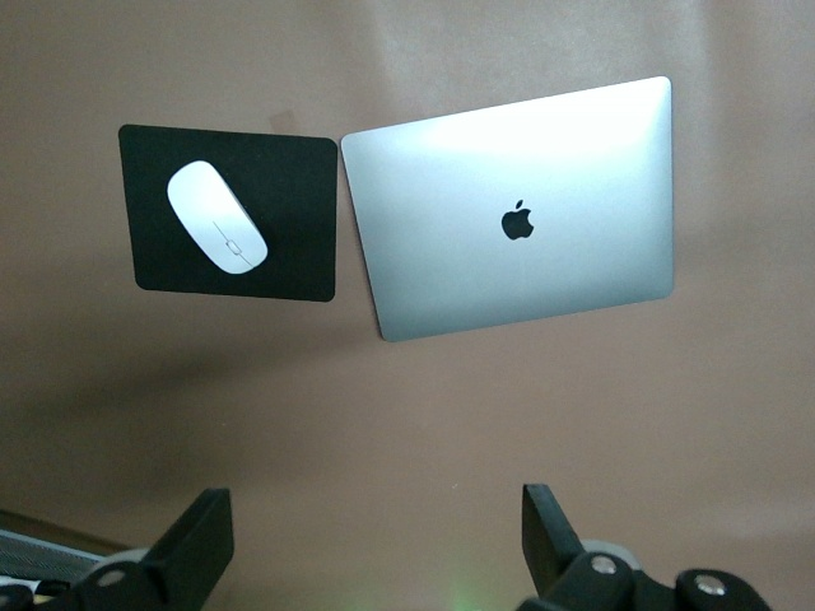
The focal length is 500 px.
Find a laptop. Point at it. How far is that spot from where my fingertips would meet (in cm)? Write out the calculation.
Where the fingertips would meet: at (380, 497), depth ~ 16.4 cm
Laptop: at (525, 210), depth ~ 47.7 cm
Forward = object depth - fingertip depth = 47.7 - 16.4 = 31.3 cm
Right of the fingertips ~ 12.0 cm
Down from the fingertips ~ -15.9 cm
Straight-line distance = sqrt(forward**2 + right**2 + down**2) = sqrt(31.3**2 + 12.0**2 + (-15.9)**2) = 37.1 cm
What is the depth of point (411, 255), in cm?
49.2
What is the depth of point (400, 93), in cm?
44.7
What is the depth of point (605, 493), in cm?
59.0
